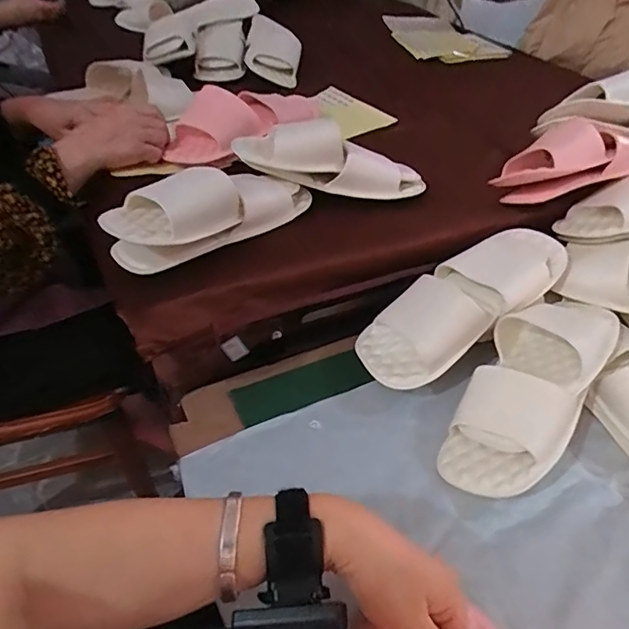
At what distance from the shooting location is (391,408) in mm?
521

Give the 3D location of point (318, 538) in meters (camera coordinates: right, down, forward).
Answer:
(0.002, 0.138, 0.314)

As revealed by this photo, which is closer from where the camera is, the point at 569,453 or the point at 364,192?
the point at 569,453

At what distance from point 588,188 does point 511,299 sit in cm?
20.1

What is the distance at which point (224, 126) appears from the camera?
0.721 metres

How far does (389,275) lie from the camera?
569 mm

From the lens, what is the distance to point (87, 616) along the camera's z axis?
11.21 inches

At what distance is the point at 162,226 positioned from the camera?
497 mm

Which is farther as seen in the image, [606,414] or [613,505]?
[606,414]

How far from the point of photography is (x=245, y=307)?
50.7cm

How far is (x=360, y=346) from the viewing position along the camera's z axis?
1.790 feet

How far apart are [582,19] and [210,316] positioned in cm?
112.7

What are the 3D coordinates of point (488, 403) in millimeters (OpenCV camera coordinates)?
(157, 80, 460)

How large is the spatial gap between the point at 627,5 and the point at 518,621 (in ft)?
3.963

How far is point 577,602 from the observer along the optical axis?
396mm

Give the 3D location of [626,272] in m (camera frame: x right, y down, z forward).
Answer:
(0.342, -0.046, 0.559)

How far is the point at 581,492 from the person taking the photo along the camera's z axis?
18.36 inches

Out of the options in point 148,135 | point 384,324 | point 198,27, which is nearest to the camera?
point 384,324

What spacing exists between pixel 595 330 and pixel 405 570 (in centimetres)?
33.5

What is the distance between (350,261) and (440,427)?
0.634 feet

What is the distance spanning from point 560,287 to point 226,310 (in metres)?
0.378

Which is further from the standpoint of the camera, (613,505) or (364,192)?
(364,192)

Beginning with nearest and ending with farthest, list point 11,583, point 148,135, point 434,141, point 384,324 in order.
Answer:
point 11,583, point 384,324, point 148,135, point 434,141
